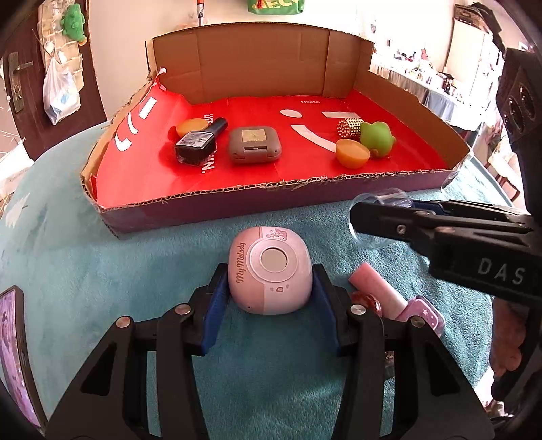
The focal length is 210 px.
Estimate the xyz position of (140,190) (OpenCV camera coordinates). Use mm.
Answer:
(-104, -21, 146)

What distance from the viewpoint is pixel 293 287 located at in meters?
0.097

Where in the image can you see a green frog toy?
(376, 135)

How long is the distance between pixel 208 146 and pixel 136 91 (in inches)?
51.73

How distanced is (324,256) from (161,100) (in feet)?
0.950

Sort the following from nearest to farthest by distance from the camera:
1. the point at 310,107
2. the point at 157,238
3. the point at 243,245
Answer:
the point at 243,245, the point at 157,238, the point at 310,107

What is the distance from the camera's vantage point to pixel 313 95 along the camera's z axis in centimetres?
33.3

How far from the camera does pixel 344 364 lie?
3.63 inches

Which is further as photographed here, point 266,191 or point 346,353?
point 266,191

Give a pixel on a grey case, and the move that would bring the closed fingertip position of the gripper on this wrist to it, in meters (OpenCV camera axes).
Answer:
(254, 145), offset (-0.013, -0.098, 0.050)

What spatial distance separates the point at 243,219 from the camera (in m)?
0.155

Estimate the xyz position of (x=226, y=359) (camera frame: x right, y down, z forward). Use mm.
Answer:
(-24, 78, 93)

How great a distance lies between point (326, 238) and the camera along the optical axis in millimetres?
148

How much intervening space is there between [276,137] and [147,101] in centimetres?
18.2

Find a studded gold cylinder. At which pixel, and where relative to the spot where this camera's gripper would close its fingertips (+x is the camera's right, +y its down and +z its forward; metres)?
(349,127), offset (0.096, -0.142, 0.093)

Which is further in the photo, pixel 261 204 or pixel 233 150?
pixel 233 150

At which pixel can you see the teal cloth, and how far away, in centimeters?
[101,270], 11.7 centimeters

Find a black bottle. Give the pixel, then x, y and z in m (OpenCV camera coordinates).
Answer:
(200, 142), at (-0.065, -0.069, 0.181)

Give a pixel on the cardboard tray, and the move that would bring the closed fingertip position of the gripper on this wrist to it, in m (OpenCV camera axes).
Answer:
(112, 216), offset (-0.105, -0.034, -0.018)

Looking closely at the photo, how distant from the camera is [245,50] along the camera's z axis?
248 mm

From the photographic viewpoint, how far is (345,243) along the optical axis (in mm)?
146

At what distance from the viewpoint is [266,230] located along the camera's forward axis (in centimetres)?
11.6

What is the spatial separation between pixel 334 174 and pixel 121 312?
21.0 centimetres
